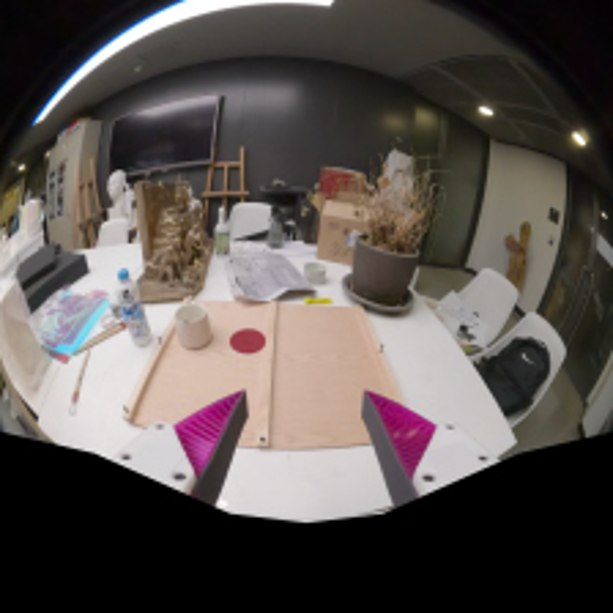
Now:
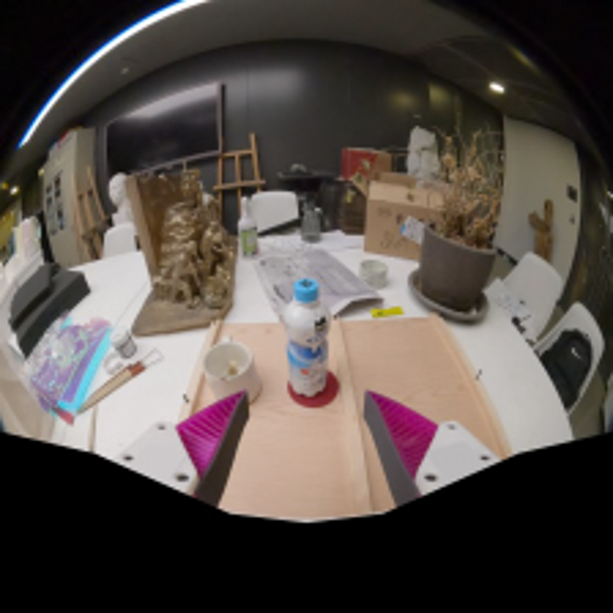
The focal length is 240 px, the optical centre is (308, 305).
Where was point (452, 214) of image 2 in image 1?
[376, 225]
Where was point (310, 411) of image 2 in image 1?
[242, 356]
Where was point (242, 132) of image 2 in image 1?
[233, 144]
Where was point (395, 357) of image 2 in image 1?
[314, 329]
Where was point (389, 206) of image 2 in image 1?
[338, 221]
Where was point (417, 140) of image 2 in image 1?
[393, 163]
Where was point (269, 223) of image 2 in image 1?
[247, 231]
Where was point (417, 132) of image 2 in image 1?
[394, 155]
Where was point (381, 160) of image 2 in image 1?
[355, 180]
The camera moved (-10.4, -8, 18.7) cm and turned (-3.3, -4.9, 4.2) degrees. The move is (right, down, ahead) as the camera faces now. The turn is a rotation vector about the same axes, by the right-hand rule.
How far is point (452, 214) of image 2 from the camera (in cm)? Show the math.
Match in image 1: (376, 225)
Lens distortion: too large to triangulate
Estimated depth: about 49.3 cm
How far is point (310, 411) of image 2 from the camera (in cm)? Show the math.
Match in image 1: (242, 356)
Lens distortion: too large to triangulate
Estimated depth: about 36.9 cm
